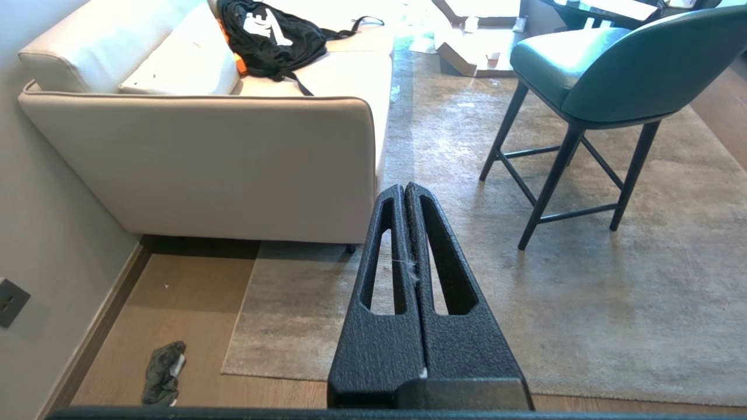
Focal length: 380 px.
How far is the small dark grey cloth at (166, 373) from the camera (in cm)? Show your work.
Real size ≈ 9.8 cm
Edge pixels: (146, 369), (178, 376)
Size in the image = √((178 - 146)² + (376 - 369)²) = 33 px
Distance = focal length × real size / size in the image = 380 × 9.8 / 33 = 112.8 cm
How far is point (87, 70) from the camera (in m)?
0.891
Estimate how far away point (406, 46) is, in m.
2.327
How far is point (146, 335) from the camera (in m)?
1.183
